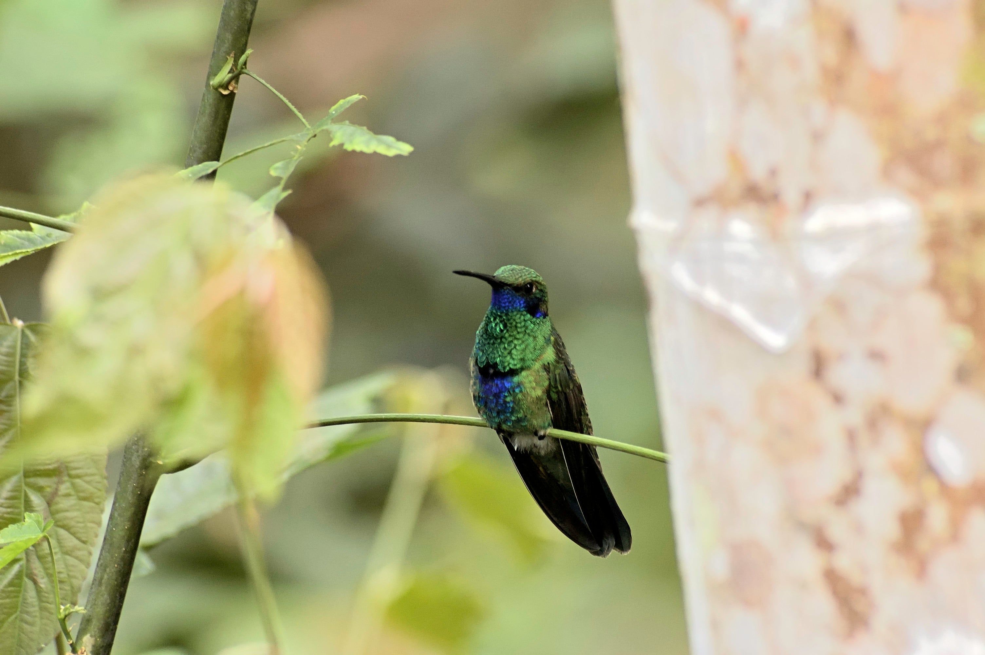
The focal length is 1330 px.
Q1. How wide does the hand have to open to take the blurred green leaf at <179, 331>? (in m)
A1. 0.075

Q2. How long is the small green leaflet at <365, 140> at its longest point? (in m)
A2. 0.029

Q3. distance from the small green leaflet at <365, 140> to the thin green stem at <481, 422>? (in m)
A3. 0.144

